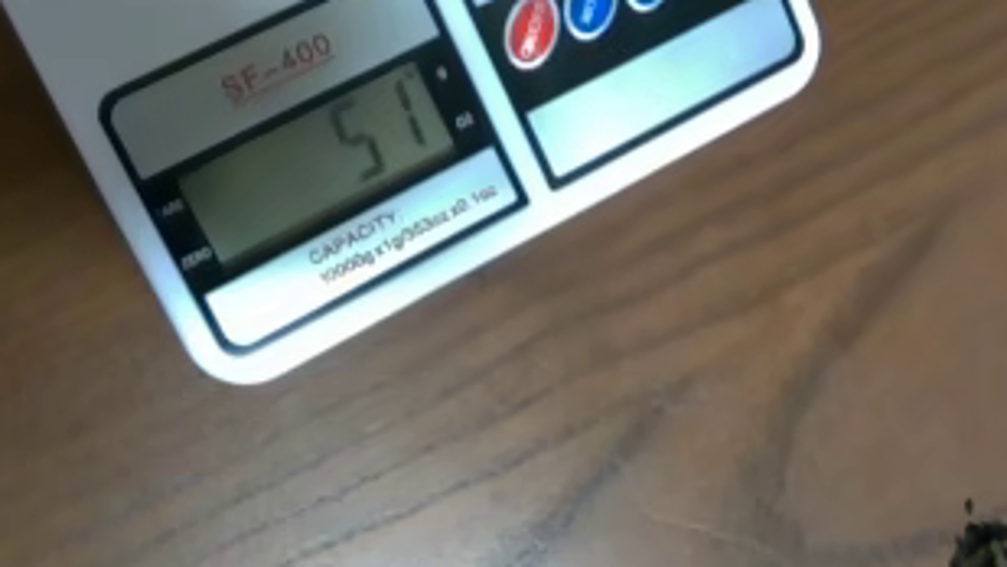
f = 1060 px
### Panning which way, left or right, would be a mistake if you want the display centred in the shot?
Right.

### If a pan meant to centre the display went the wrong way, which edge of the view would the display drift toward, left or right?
Left.

